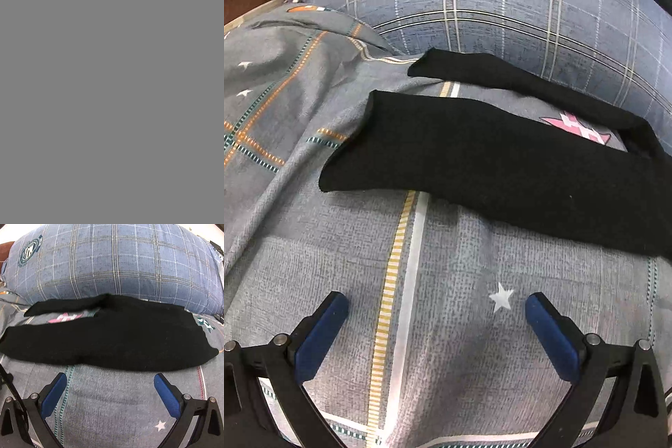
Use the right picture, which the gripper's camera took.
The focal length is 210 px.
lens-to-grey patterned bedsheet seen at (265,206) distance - 11 centimetres.
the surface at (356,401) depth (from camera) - 8 centimetres.
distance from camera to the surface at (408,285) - 11 centimetres.
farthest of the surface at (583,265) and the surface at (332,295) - The surface at (583,265).
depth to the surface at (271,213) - 11 centimetres.
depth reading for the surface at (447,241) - 12 centimetres.
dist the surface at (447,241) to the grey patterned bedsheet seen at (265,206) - 13 centimetres.
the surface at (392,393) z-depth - 8 centimetres.
